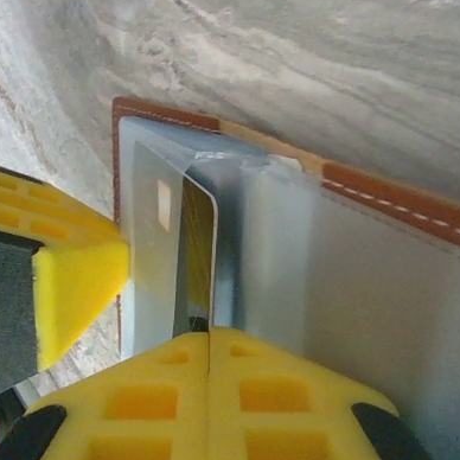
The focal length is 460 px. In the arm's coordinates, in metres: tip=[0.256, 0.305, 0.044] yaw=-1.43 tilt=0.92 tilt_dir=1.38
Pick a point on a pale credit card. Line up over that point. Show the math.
Pale credit card: at (173, 250)
Spot straight below the gripper: (275, 323)
Error right in the picture ≈ -0.033 m
Error up in the picture ≈ 0.010 m
Picture right, in the arm's axes = (cos(yaw), sin(yaw)) = (cos(-1.43), sin(-1.43)) = (0.140, -0.990)
Picture up, in the arm's axes = (-sin(yaw), cos(yaw)) = (0.990, 0.140)
Move = error right * picture right + error up * picture up = -0.033 * (0.140, -0.990) + 0.010 * (0.990, 0.140) = (0.005, 0.034) m
Target = tip + move = (0.256, 0.305) + (0.005, 0.034) = (0.261, 0.339) m
Length of the move = sqrt(0.005^2 + 0.034^2) = 0.034 m
Lined up to begin with (within 0.02 m)? 0.034 >= 0.02, so no
